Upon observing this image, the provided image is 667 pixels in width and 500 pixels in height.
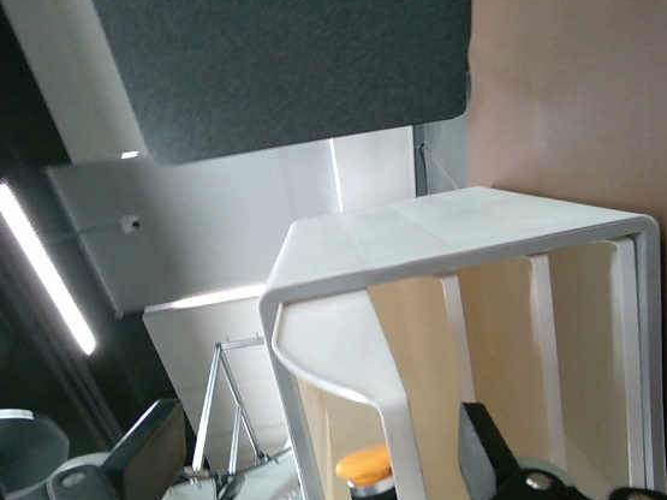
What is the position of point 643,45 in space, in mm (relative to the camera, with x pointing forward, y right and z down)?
(317, 218, -144)

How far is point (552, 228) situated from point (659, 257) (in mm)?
81

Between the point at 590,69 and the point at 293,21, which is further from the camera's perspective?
the point at 293,21

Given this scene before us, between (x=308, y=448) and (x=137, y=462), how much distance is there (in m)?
0.26

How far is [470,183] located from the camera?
29.80 inches

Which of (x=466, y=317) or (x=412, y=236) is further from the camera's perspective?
(x=412, y=236)

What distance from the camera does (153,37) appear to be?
8.021 feet

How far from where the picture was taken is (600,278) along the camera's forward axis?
14.23 inches

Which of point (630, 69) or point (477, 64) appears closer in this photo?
point (630, 69)

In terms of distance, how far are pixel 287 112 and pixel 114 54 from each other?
94.6 cm

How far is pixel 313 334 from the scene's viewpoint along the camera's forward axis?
0.27 m

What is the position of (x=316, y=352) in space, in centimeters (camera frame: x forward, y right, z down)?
(24.4, -0.9, 5.4)

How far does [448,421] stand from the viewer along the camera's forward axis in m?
0.40

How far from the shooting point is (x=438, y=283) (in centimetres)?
34.7

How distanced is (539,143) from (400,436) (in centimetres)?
40.5

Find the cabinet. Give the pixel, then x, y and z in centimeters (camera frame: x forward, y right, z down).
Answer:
(442,227), at (41.6, 9.8, -2.0)

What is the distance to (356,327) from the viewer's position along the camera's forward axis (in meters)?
0.27

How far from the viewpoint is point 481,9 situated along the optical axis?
0.60 meters
